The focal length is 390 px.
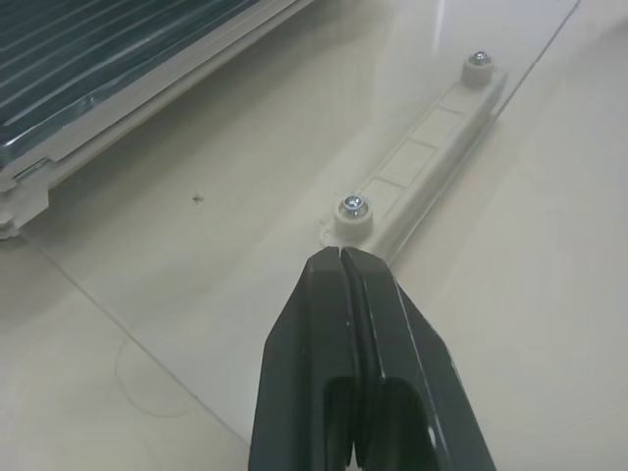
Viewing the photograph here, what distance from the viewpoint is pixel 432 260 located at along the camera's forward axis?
0.14 m

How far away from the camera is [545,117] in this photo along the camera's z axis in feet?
0.60

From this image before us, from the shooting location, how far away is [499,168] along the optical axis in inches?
6.55

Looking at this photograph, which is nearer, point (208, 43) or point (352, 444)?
point (352, 444)

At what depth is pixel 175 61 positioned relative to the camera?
0.16 m

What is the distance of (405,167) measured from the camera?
0.487 feet

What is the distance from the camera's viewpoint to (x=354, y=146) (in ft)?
0.61

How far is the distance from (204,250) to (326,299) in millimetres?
96

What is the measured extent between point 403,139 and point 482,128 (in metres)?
0.05

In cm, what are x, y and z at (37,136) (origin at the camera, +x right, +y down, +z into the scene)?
(-9.8, -3.6, 13.5)

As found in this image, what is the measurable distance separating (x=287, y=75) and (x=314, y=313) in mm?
195

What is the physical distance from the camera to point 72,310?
14.8 cm

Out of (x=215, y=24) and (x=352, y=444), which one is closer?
(x=352, y=444)

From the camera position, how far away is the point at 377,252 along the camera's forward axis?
0.13 meters

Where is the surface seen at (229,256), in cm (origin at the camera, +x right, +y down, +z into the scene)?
(-3.3, 0.8, 15.0)

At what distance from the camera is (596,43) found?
22.1 cm

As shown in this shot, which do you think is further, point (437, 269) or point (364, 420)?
point (437, 269)

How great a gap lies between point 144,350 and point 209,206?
0.213 feet

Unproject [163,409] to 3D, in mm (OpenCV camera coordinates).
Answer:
(-46, 53, 117)

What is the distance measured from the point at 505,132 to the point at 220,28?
0.14 m

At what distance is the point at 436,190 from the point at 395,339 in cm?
10.5
